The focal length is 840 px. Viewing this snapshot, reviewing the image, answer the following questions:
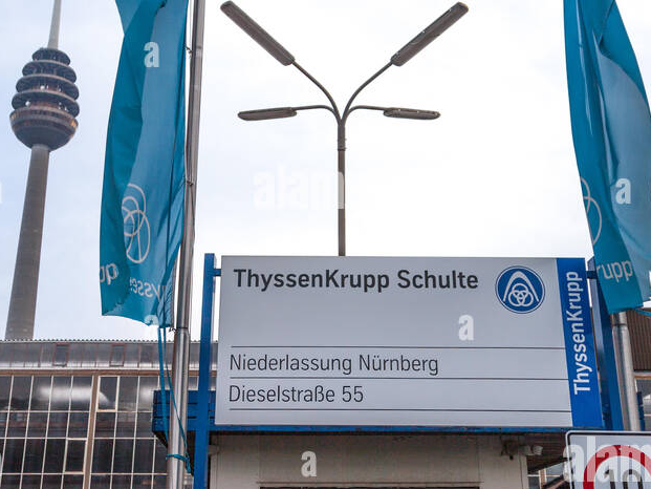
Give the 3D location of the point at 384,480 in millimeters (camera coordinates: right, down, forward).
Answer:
(567, 2276, 8106)

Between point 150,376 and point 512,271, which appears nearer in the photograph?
point 512,271

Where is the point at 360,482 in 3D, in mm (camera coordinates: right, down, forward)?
(332, 2290, 8079)

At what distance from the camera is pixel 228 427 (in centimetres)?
748

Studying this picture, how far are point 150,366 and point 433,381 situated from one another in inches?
1767

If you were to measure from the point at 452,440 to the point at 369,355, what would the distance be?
1.32 meters

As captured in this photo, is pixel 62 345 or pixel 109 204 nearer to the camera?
pixel 109 204

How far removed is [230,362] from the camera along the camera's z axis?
25.0 feet

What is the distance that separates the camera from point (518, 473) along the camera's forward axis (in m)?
8.15

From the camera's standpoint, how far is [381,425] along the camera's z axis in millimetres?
7466

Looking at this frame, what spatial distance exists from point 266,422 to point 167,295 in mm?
1465

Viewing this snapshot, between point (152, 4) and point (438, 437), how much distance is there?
513cm

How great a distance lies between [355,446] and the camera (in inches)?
321

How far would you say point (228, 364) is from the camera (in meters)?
7.63

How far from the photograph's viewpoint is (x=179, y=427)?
6.92m

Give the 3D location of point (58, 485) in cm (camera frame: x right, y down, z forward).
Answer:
(-1509, 1358, 4697)

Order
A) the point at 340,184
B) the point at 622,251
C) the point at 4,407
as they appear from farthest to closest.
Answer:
the point at 4,407 > the point at 340,184 > the point at 622,251

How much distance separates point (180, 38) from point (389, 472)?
15.5 ft

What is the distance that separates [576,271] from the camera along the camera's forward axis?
809 centimetres

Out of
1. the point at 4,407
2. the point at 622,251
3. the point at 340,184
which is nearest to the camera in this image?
the point at 622,251

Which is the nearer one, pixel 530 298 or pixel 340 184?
pixel 530 298

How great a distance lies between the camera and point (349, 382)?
7.64 meters

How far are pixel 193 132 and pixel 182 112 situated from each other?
0.81 ft
